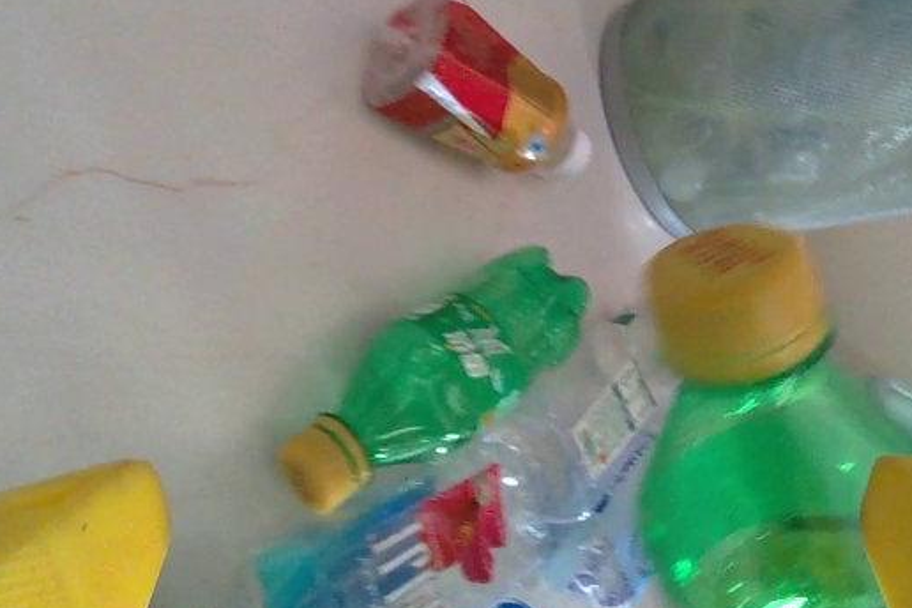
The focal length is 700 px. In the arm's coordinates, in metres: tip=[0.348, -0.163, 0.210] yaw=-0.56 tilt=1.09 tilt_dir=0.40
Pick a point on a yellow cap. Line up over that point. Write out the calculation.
Yellow cap: pixel (737, 306)
Where the gripper would land: (62, 497)
Gap right in the image ≈ 0.036 m
Gap up in the image ≈ 0.030 m
Image right, in the arm's axes = (cos(yaw), sin(yaw)) = (cos(-0.56), sin(-0.56)) = (0.847, -0.531)
Image up, in the arm's axes = (-sin(yaw), cos(yaw)) = (0.531, 0.847)
Move = gap right * image right + gap up * image up = 0.036 * (0.847, -0.531) + 0.030 * (0.531, 0.847) = (0.046, 0.006) m
New position = tip + move = (0.348, -0.163) + (0.046, 0.006) = (0.394, -0.157) m
Length of the move = sqrt(0.046^2 + 0.006^2) = 0.046 m
Lined up already (within 0.02 m)? 0.046 >= 0.02, so no
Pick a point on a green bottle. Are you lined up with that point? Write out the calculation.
Green bottle: pixel (448, 368)
Where the gripper would land: (62, 497)
Gap right in the image ≈ 0.110 m
Gap up in the image ≈ 0.048 m
Image right, in the arm's axes = (cos(yaw), sin(yaw)) = (cos(-0.56), sin(-0.56)) = (0.847, -0.531)
Image up, in the arm's axes = (-sin(yaw), cos(yaw)) = (0.531, 0.847)
Move = gap right * image right + gap up * image up = 0.110 * (0.847, -0.531) + 0.048 * (0.531, 0.847) = (0.119, -0.018) m
New position = tip + move = (0.348, -0.163) + (0.119, -0.018) = (0.467, -0.181) m
Length of the move = sqrt(0.119^2 + (-0.018)^2) = 0.120 m
Lined up (within 0.02 m)? 0.120 >= 0.02, so no
